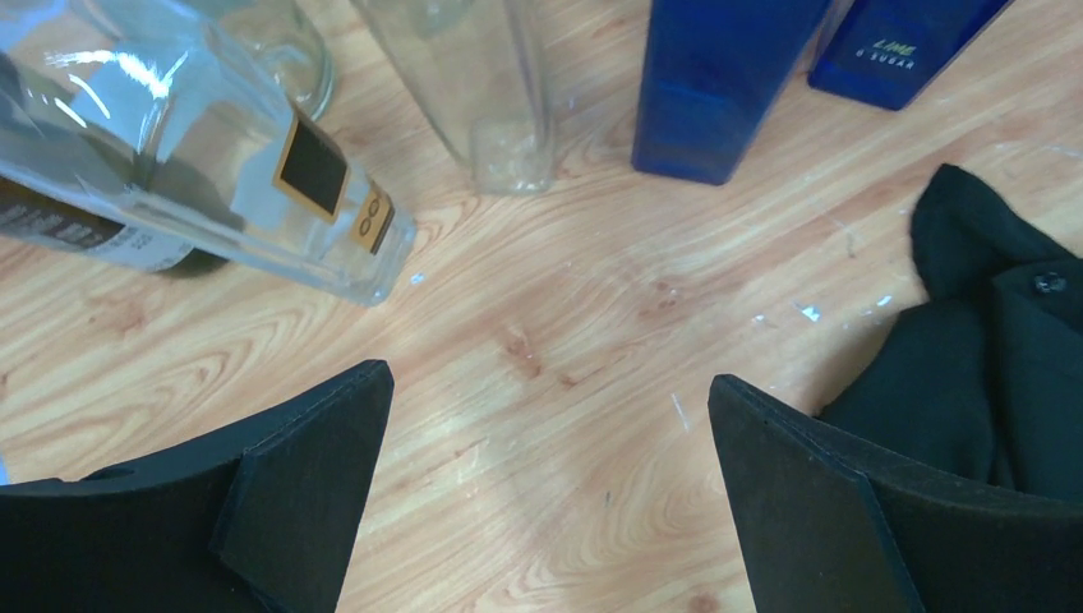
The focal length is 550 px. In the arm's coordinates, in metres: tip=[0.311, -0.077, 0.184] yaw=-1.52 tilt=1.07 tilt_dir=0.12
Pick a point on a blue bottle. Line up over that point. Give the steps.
Blue bottle: at (723, 44)
Spot straight below the gripper: (585, 402)
Error right in the picture ≈ 0.058 m
Error up in the picture ≈ 0.127 m
Picture right, in the arm's axes = (cos(yaw), sin(yaw)) = (cos(-1.52), sin(-1.52)) = (0.051, -0.999)
Picture up, in the arm's axes = (-sin(yaw), cos(yaw)) = (0.999, 0.051)
Move = error right × picture right + error up × picture up = 0.058 × (0.051, -0.999) + 0.127 × (0.999, 0.051) = (0.130, -0.051) m
New position = tip + move = (0.311, -0.077) + (0.130, -0.051) = (0.441, -0.128) m
Length of the move = √(0.130² + (-0.051)²) = 0.140 m
Lined up before moving (within 0.02 m)? 0.140 ≥ 0.02, so no
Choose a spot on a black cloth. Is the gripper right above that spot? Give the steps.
Black cloth: at (964, 399)
Spot straight below the gripper: (585, 402)
Error right in the picture ≈ 0.184 m
Error up in the picture ≈ 0.003 m
Picture right, in the arm's axes = (cos(yaw), sin(yaw)) = (cos(-1.52), sin(-1.52)) = (0.051, -0.999)
Picture up, in the arm's axes = (-sin(yaw), cos(yaw)) = (0.999, 0.051)
Move = error right × picture right + error up × picture up = 0.184 × (0.051, -0.999) + 0.003 × (0.999, 0.051) = (0.012, -0.184) m
New position = tip + move = (0.311, -0.077) + (0.012, -0.184) = (0.323, -0.261) m
Length of the move = √(0.012² + (-0.184)²) = 0.184 m
Lined up (within 0.02 m)? 0.184 ≥ 0.02, so no
